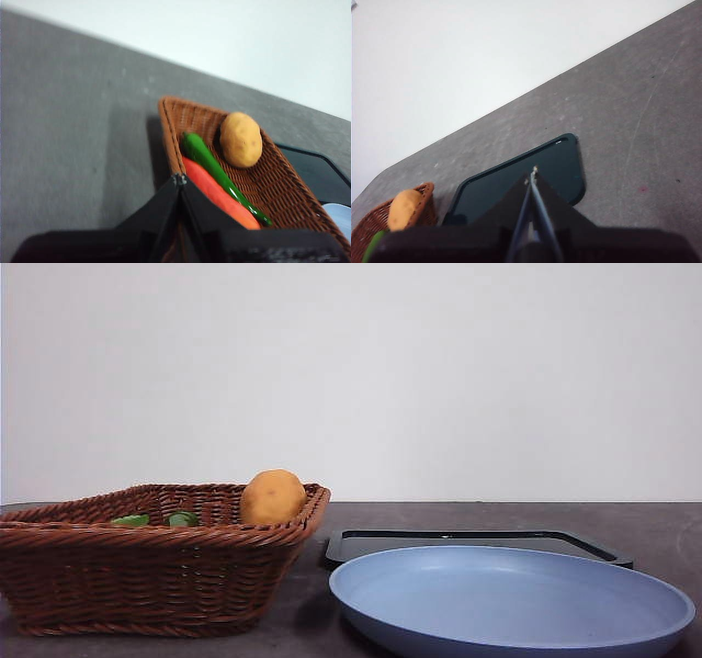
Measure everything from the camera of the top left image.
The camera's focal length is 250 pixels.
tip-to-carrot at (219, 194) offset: 0.044 m right, then 0.093 m down, then 0.133 m forward
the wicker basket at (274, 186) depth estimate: 0.357 m
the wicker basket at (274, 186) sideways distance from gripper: 0.134 m right
